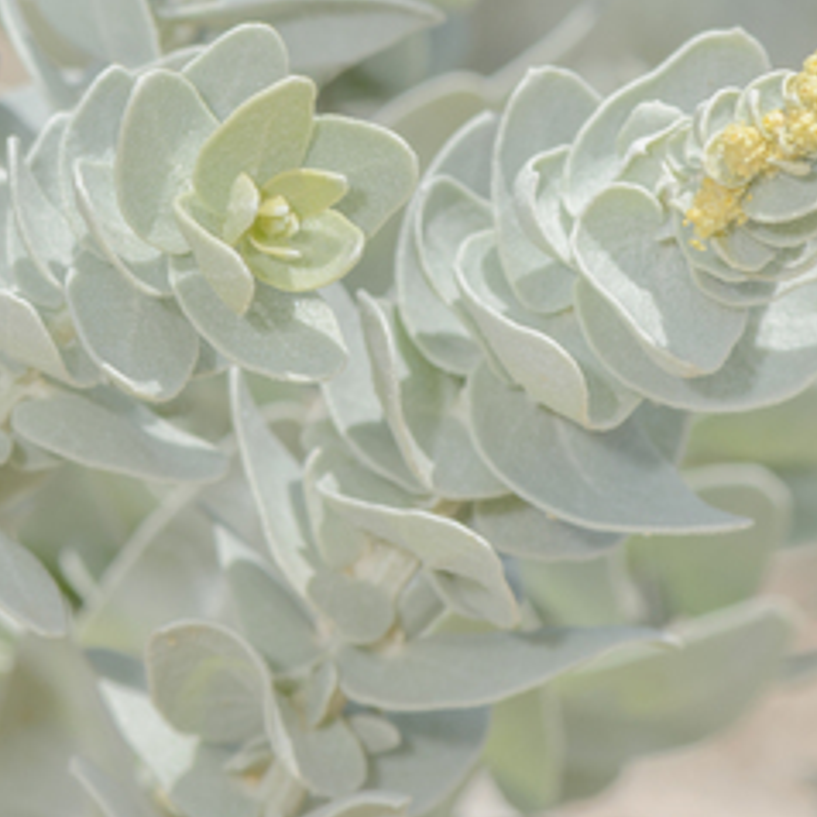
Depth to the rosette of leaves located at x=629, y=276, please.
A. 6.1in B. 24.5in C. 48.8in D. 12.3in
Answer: D. 12.3in
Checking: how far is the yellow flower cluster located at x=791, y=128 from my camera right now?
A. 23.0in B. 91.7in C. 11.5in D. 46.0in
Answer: C. 11.5in
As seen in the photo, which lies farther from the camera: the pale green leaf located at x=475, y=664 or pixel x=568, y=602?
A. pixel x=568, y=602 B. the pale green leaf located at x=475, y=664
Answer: A. pixel x=568, y=602
